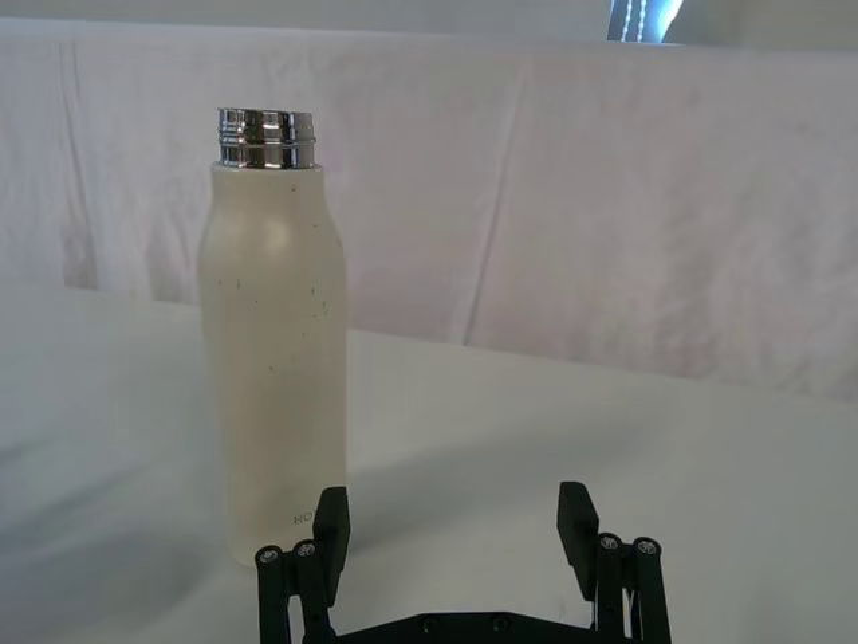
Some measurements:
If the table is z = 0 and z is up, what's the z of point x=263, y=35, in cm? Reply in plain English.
Its height is 30.2 centimetres.
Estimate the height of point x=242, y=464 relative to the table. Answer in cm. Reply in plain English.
Its height is 7.0 centimetres.
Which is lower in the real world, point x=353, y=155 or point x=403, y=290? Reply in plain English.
Point x=403, y=290 is lower.
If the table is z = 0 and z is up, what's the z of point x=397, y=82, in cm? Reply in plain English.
Its height is 26.1 centimetres.
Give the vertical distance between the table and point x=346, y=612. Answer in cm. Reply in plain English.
Its height is 0.0 centimetres.
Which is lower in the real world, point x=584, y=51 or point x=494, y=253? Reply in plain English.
Point x=494, y=253 is lower.
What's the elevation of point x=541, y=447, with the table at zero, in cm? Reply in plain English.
Its height is 0.0 centimetres.
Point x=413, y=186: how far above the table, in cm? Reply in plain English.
Its height is 15.7 centimetres.
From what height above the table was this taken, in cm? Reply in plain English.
It's 22.5 centimetres up.
